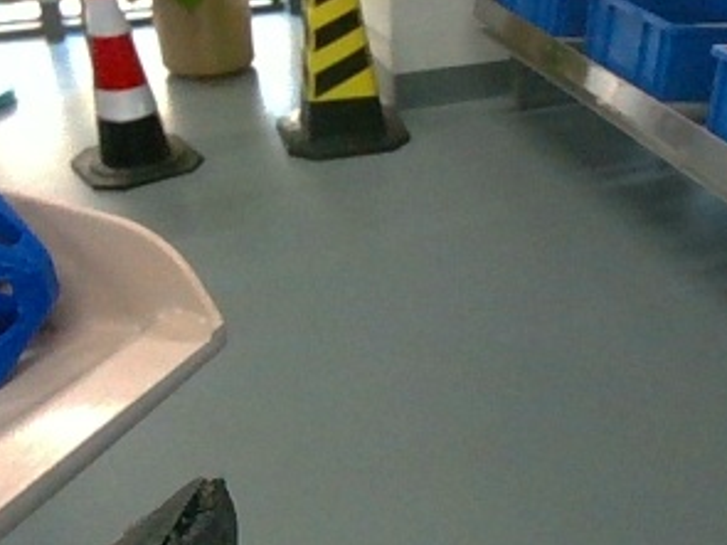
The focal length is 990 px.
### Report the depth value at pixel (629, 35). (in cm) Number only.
215.0

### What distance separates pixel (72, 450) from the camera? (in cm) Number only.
27.7

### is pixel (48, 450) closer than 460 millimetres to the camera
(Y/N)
Y

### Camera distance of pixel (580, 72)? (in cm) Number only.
236.2

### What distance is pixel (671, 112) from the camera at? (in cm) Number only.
199.4

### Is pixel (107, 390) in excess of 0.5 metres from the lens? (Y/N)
N

